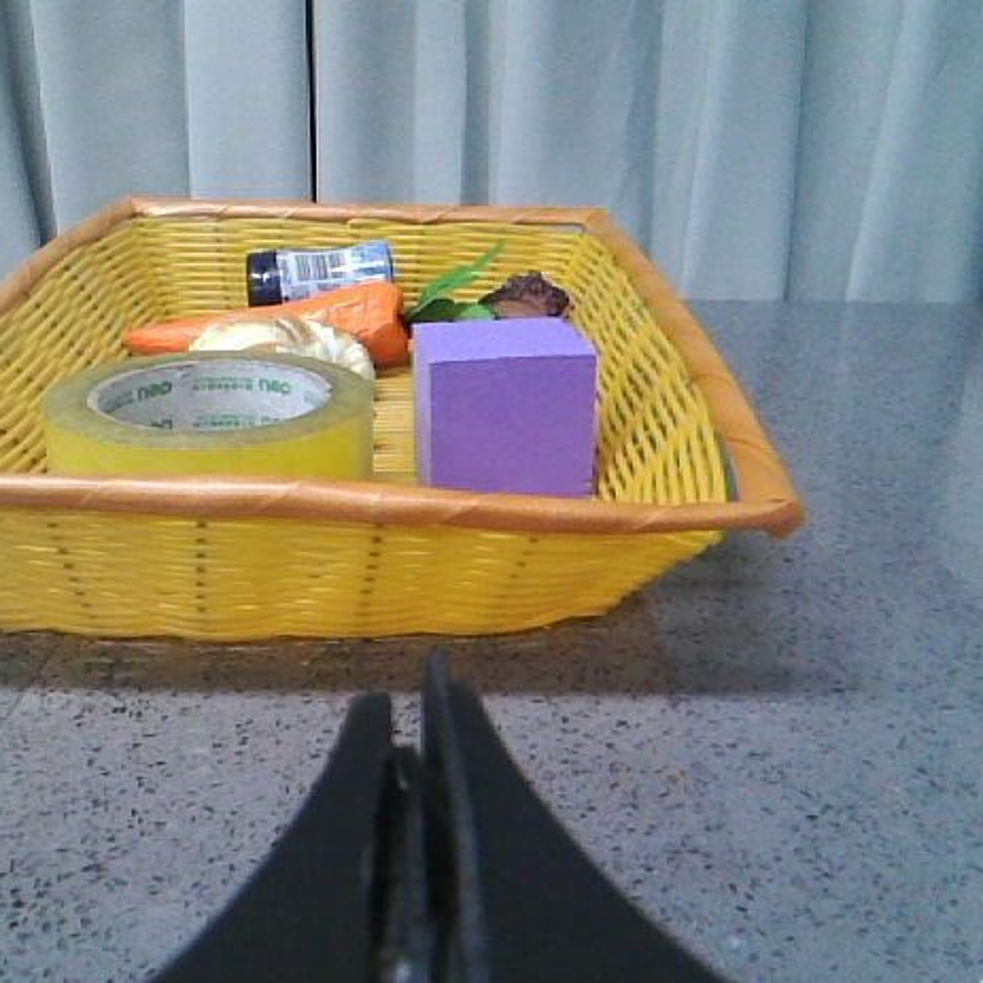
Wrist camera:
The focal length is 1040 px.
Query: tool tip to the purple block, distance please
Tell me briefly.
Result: Estimated at 10.1 inches.
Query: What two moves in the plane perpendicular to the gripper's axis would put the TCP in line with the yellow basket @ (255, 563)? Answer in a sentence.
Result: The gripper should go 1.7 inches to the left and 2.0 inches down.
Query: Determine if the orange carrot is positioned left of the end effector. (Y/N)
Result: Y.
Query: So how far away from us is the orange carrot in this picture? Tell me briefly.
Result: I'd estimate 17.7 inches.
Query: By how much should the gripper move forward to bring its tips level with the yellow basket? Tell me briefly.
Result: 6.5 inches forward.
